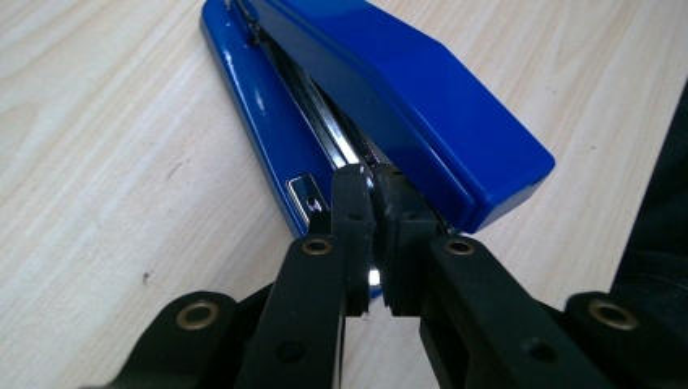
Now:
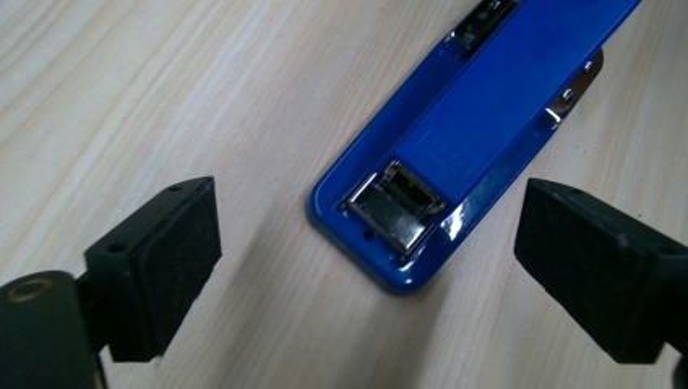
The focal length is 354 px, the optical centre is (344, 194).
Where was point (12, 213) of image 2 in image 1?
[92, 74]
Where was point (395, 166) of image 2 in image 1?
moved
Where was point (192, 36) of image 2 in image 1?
out of view
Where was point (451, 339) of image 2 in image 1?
hidden
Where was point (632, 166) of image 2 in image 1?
[593, 109]
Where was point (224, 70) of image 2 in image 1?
out of view
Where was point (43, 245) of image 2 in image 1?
[113, 100]
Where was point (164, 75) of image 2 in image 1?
out of view
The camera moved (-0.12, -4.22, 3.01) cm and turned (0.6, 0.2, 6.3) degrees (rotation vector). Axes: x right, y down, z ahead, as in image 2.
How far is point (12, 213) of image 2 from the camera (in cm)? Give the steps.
Same point in image 1: (92, 74)
Lens distortion: small
With the camera's turn undone = (92, 74) rotated by (-0.6, -0.2, -6.3) degrees = (79, 106)
Shift in y = 106 - 213 = -107 px
Pixels from centre = 106 - 194 = -88 px
Depth = (focal length * move down - pixels from centre * move ahead) / shift = (354 * (-4.22) - (-88) * 3.01) / (-107) = (-1493.88 - (-264.88)) / (-107) = -1229 / (-107) = 11.5 cm
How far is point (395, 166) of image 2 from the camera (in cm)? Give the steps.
Same point in image 1: it moved, so can't triangulate
Depth: about 10.5 cm
